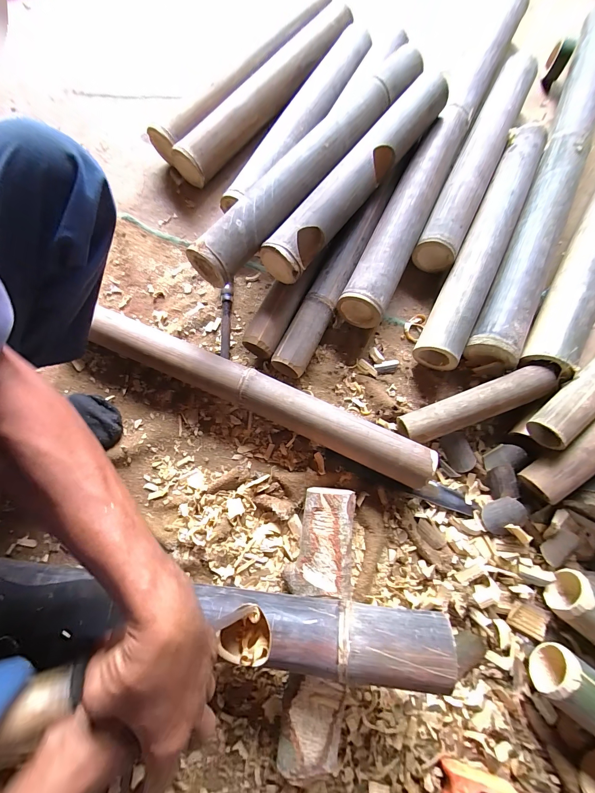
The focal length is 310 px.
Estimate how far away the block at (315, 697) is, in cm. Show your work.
Opposite edges: (320, 487), (307, 786)
Physical size ≈ 41.2 cm
Size in pixels = √((320 - 307)² + (786 - 487)²) = 299 px
Depth = focal length × physical size / size in pixels = 310 × 41.2 / 299 = 42.7 cm
